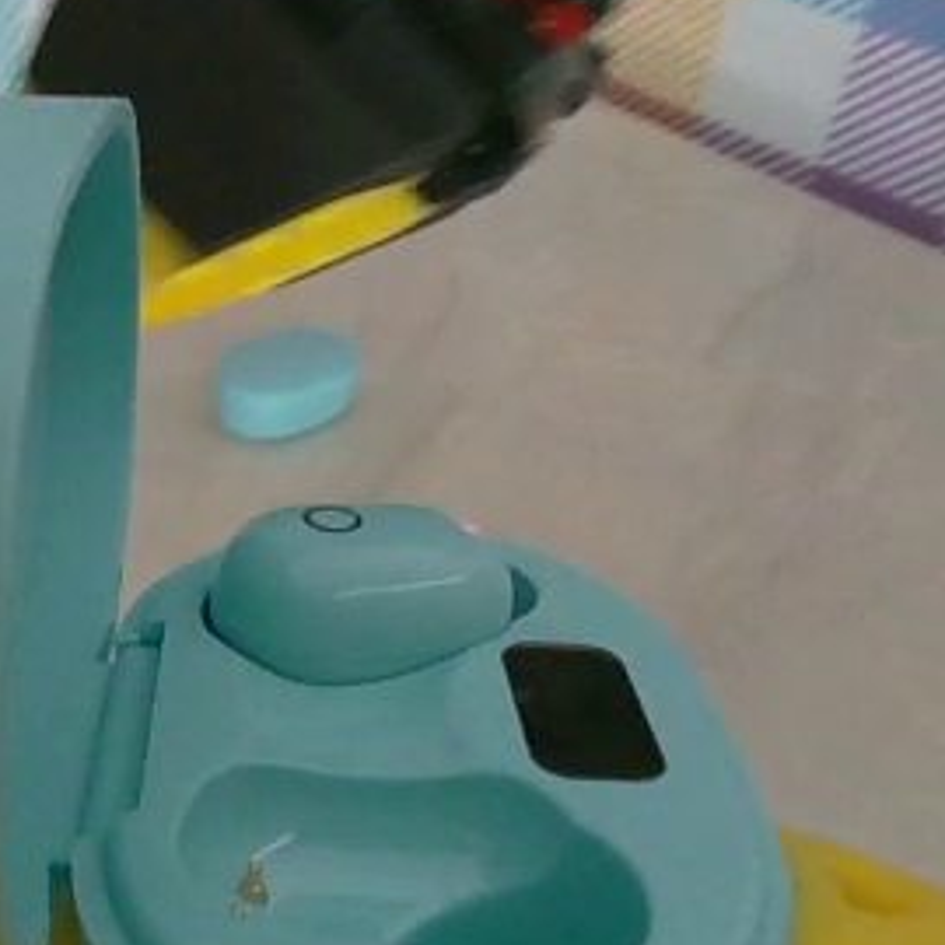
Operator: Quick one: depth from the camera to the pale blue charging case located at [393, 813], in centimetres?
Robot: 7.8 centimetres
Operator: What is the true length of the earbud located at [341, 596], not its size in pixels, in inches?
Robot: 0.8 inches
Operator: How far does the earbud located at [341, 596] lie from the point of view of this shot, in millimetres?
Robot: 88 millimetres
